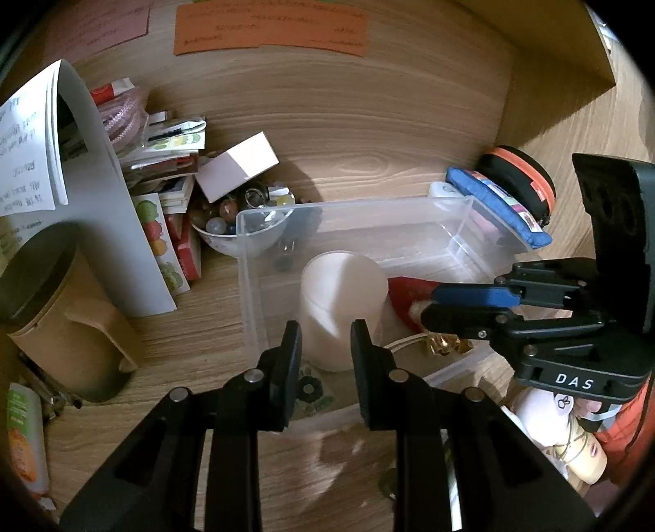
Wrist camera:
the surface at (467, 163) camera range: 38.7 cm
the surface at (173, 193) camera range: 15.4 cm
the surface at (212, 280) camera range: 22.8 cm
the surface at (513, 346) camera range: 8.9 cm
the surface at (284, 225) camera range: 20.7 cm
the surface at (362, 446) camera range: 13.3 cm
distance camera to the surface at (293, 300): 22.0 cm
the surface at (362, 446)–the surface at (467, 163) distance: 46.4 cm
